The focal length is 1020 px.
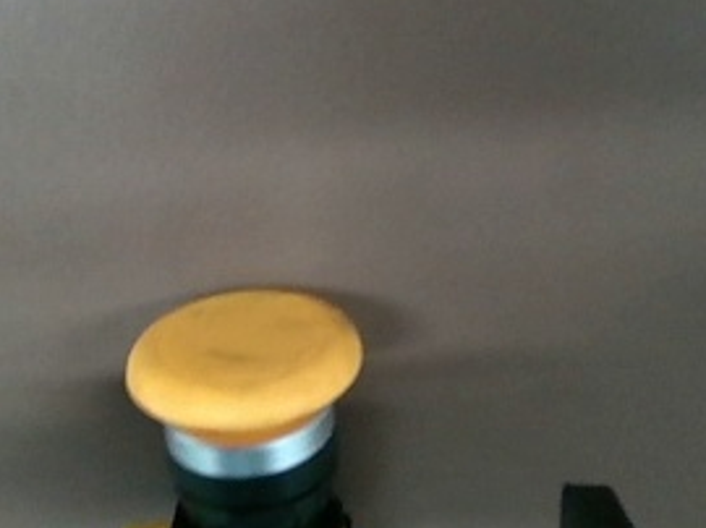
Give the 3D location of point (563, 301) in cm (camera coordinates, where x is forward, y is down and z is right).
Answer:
(18.6, 0.6, 3.8)

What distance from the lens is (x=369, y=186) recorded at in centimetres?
17.8

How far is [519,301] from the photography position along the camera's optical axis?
0.186m

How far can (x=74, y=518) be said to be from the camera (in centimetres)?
20.2

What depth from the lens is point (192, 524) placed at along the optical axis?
0.180m

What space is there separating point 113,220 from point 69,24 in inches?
1.40

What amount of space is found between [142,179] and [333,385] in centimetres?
4.9

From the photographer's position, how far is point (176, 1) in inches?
6.53

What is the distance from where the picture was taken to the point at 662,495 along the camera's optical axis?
0.659 ft

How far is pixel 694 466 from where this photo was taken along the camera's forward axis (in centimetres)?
19.9

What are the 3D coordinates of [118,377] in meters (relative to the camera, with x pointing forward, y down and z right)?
(0.192, 0.021, -0.044)

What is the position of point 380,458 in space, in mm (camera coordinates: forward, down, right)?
(199, 36, 5)

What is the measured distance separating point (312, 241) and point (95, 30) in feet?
0.173

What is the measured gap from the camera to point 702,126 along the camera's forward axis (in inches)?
6.87

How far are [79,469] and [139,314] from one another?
34 millimetres

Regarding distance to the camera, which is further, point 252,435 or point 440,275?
point 440,275

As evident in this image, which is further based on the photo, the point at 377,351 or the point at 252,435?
the point at 377,351

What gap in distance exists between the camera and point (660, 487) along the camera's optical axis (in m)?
0.200

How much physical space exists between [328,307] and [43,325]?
0.174ft

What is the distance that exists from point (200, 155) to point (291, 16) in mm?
29
